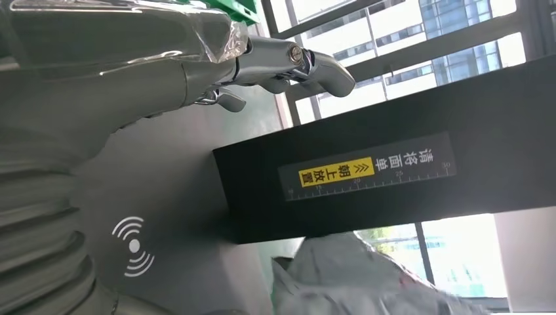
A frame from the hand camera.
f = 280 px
Q: Distance of point (x=512, y=145) from the lens (metres)? Return JSON.
A: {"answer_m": 0.30}
Q: depth of point (x=486, y=146)
Measure in metres. Return JSON.
A: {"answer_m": 0.31}
Q: Work out how much farther point (x=462, y=192) lies from the camera than point (x=94, y=249) does. Measure in metres. Return JSON.
A: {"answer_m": 0.08}
Q: How much distance lies between point (x=462, y=192) and point (x=506, y=165), point to point (metres)? Return JSON.
A: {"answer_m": 0.05}
